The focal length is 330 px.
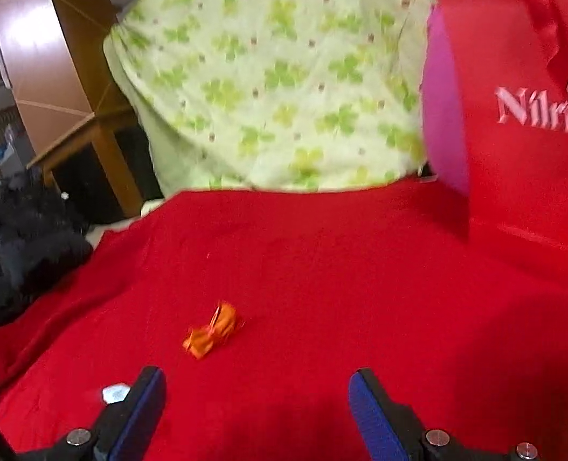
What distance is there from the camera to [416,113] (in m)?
0.791

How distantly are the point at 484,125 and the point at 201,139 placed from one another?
0.778m

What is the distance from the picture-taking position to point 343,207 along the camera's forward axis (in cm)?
63.5

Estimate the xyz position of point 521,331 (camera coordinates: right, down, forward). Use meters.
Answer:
(0.220, 0.081, 0.236)

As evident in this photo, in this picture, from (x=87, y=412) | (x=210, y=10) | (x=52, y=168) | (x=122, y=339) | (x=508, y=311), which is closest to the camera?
(x=508, y=311)

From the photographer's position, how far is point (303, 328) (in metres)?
0.343

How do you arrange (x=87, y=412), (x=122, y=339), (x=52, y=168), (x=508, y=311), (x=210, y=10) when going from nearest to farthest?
1. (x=508, y=311)
2. (x=87, y=412)
3. (x=122, y=339)
4. (x=210, y=10)
5. (x=52, y=168)

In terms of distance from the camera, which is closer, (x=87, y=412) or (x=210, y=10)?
(x=87, y=412)

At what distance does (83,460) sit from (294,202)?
0.679m

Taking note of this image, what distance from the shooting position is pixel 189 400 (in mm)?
288

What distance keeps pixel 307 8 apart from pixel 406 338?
3.113 feet

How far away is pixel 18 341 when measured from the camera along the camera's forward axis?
0.479 metres

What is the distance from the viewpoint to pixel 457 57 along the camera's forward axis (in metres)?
0.284

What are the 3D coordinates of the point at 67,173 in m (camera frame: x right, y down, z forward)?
(-0.781, -0.241, 1.017)

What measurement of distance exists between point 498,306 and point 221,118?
0.884 metres

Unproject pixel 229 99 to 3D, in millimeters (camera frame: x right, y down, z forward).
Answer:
(-159, -409, 961)

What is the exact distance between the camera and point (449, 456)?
2.40 inches

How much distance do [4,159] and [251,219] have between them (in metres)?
4.333

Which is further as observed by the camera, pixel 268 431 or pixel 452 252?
pixel 452 252

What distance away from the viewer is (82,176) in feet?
3.340

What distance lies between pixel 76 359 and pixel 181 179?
797 millimetres

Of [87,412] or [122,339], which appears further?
[122,339]

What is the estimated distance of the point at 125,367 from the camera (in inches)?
14.53
